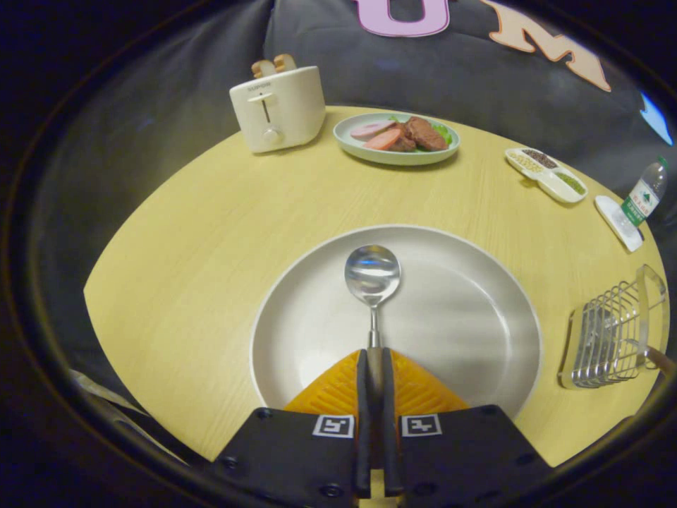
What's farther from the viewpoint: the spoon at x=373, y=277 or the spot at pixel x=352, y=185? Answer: spot at pixel x=352, y=185
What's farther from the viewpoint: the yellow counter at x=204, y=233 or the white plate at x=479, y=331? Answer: yellow counter
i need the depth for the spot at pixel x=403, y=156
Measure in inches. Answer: 11.0
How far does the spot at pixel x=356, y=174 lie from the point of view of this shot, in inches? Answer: 12.0
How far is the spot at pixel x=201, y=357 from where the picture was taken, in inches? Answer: 7.0
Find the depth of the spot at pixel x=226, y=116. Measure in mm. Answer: 602
